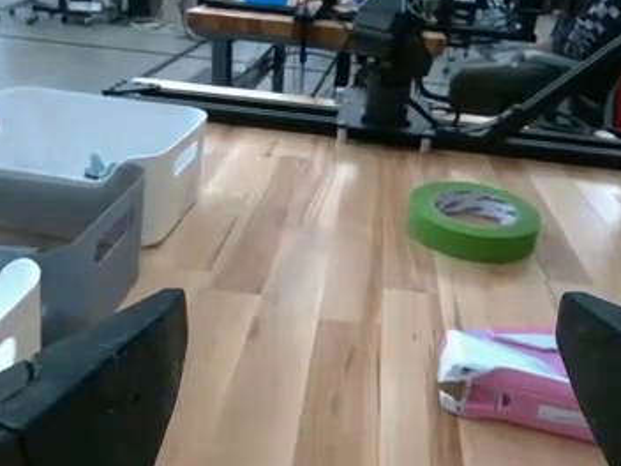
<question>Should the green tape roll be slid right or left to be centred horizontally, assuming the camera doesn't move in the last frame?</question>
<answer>left</answer>
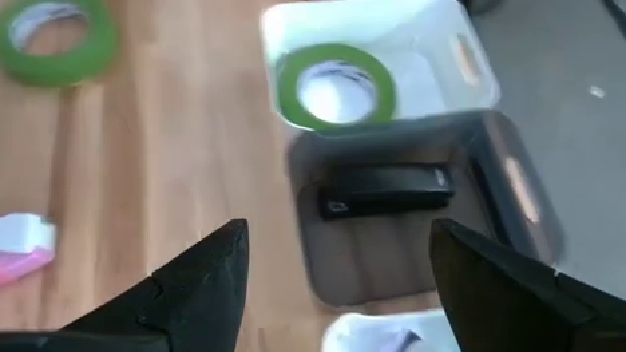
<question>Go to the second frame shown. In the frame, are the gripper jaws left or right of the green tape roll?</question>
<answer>right</answer>
